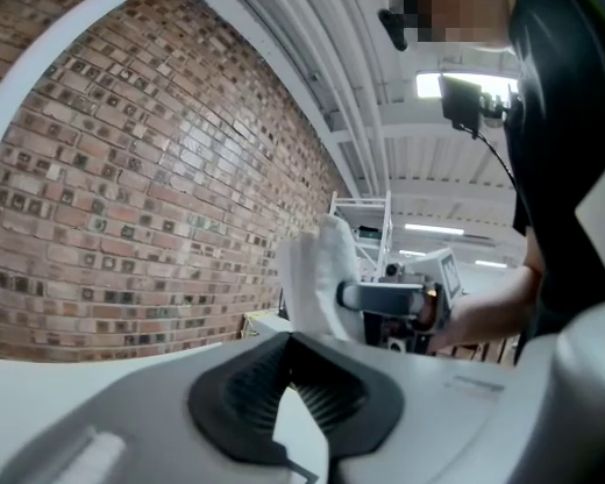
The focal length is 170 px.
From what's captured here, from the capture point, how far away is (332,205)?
2.055 metres

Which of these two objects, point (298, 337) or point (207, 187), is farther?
point (207, 187)

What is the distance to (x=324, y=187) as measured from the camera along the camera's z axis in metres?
1.945

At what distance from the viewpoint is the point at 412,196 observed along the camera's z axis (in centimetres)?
277.3

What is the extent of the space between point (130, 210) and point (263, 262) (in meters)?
0.837

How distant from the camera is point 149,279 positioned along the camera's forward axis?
548mm

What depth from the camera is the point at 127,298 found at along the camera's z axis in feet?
1.542

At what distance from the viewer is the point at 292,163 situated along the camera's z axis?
1.359 m

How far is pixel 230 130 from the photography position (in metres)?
0.812

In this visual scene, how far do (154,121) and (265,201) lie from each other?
0.772 meters

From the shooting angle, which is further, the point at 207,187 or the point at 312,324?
the point at 207,187

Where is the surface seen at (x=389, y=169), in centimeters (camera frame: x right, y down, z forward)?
(141.6, -116.6, 263.7)

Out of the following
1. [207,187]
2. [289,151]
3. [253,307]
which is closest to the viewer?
[207,187]

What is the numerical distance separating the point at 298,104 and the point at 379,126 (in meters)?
0.861

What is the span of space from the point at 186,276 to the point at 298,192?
1.101m

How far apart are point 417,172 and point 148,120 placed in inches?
127.89

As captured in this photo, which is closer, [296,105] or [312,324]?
[312,324]

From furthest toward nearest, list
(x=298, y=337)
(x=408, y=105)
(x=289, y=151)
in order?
(x=408, y=105) > (x=289, y=151) > (x=298, y=337)

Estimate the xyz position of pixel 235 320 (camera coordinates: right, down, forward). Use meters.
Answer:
(-0.414, 0.501, 0.996)

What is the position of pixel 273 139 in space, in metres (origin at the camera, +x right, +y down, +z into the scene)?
(-0.186, -0.731, 1.128)

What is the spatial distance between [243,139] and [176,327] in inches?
42.65

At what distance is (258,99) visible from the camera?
94.3 centimetres

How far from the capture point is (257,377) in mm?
56
